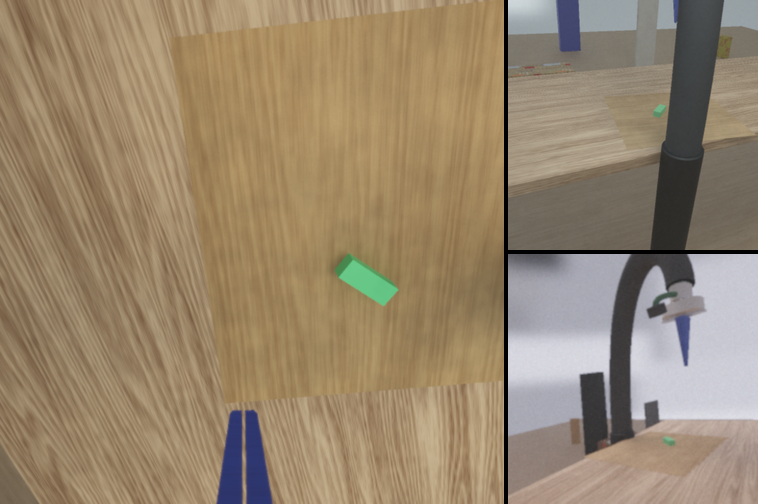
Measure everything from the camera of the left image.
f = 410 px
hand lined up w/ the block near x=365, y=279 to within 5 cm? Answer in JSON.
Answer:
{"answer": false}
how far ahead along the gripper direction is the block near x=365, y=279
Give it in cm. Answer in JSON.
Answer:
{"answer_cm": 20.2}
